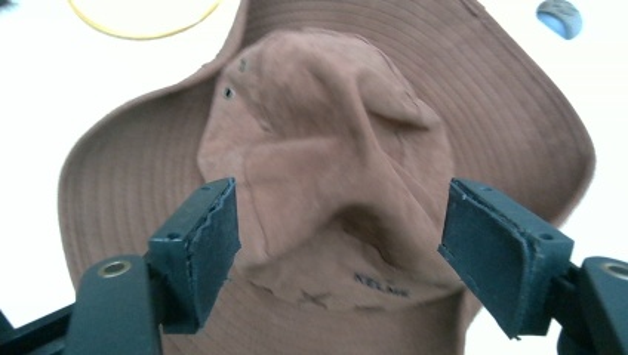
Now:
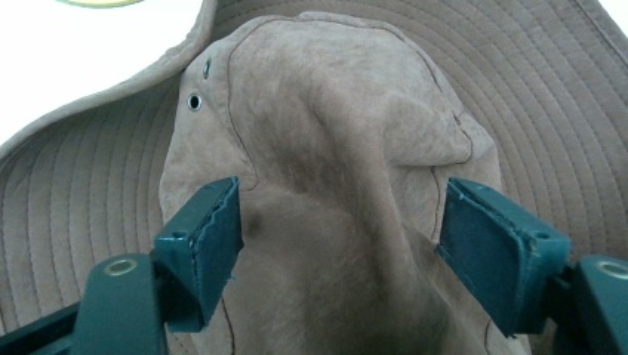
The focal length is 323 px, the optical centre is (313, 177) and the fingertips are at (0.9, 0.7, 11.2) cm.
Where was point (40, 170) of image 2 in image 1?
[110, 148]
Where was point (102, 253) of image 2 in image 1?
[150, 215]
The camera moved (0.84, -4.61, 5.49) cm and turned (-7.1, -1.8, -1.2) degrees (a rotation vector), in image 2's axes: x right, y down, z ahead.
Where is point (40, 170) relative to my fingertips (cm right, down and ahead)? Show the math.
Match in image 1: (110, 148)
Lens distortion: small
With the camera's turn undone = (110, 148) rotated by (7.1, 1.8, 1.2) degrees = (121, 104)
Parallax in x = 121 - 40 = 81 px
Pixels from centre = 121 - 313 = -192 px
Depth = (focal length · move right - pixels from centre · move ahead) / parallax = (323 · 0.84 - (-192) · 5.49) / 81 = (271.32 - (-1054.08)) / 81 = 1325.4 / 81 = 16.4 cm
Right of the camera = (x - centre x) · depth / focal length = (40 - 313) · 16.4 / 323 = -13.9 cm
Down from the camera = (y - centre y) · depth / focal length = (170 - 177) · 16.4 / 323 = -0.4 cm
Offset = (right, down, depth) - fingertips = (-13.9, -0.4, 16.4) - (0.9, 0.7, 11.2) = (-14.8, -1.1, 5.2) cm
Between the fingers? no
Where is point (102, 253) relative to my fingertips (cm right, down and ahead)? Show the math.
Match in image 1: (150, 215)
Lens distortion: small
With the camera's turn undone = (150, 215) rotated by (7.1, 1.8, 1.2) degrees = (163, 171)
Parallax in y = 171 - 253 = -82 px
Pixels from centre = 171 - 177 = -6 px
Depth = (focal length · move down - pixels from centre · move ahead) / parallax = (323 · (-4.61) - (-6) · 5.49) / (-82) = (-1489.03 - (-32.94)) / (-82) = -1456.09 / (-82) = 17.8 cm
Right of the camera = (x - centre x) · depth / focal length = (102 - 313) · 17.8 / 323 = -11.6 cm
Down from the camera = (y - centre y) · depth / focal length = (253 - 177) · 17.8 / 323 = 4.2 cm
Offset = (right, down, depth) - fingertips = (-11.6, 4.2, 17.8) - (0.9, 0.7, 11.2) = (-12.5, 3.5, 6.6) cm
Between the fingers? no
